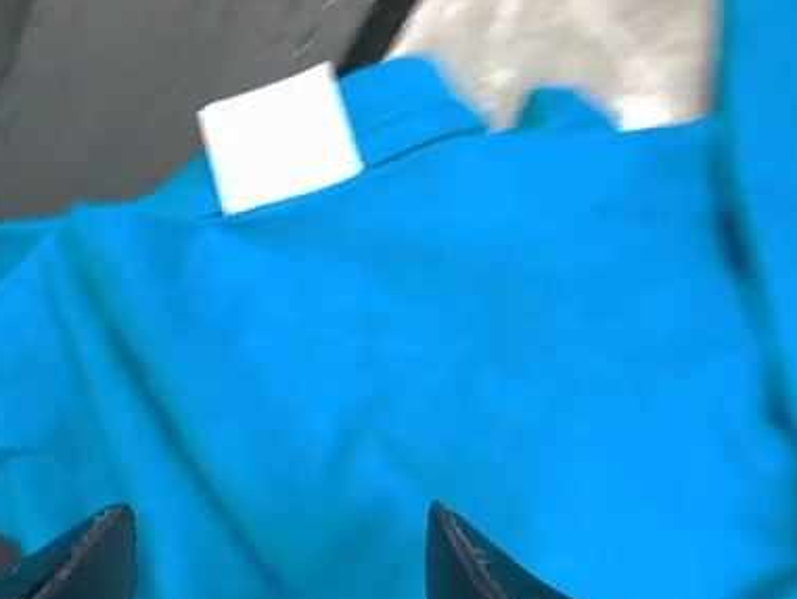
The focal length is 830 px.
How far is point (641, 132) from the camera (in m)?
0.168
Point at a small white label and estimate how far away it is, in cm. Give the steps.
Location: (281, 145)
Opposite edges: (210, 163), (347, 118)
Size in the image = √((347 - 210)² + (163 - 118)²) = 144 px
Real size ≈ 2.8 cm
Depth = focal length × real size / size in the image = 830 × 2.8 / 144 = 16.1 cm
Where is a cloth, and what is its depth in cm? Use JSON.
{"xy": [657, 350], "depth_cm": 16.3}
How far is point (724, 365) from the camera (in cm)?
16.7
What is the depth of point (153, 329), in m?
0.158
